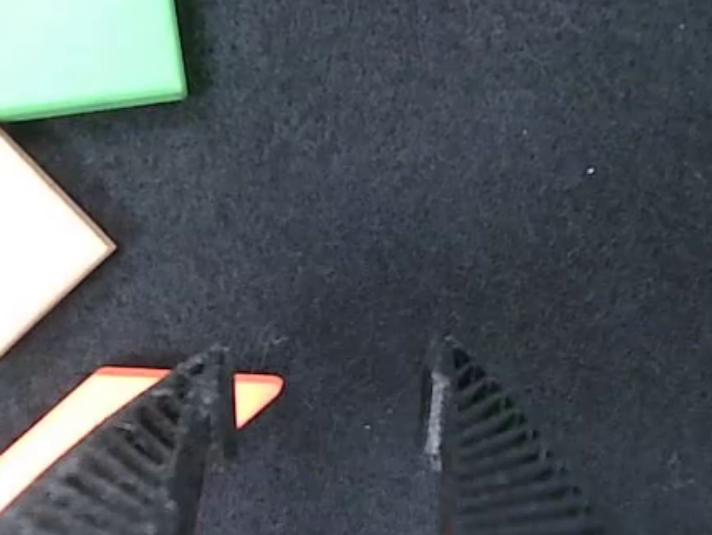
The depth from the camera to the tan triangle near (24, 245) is 5.2 inches.
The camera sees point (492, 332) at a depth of 6.0 inches.
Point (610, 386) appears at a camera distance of 6.2 inches.
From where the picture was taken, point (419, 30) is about 5.7 inches away.
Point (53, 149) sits 5.4 inches from the camera.
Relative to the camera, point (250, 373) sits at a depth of 5.8 inches.
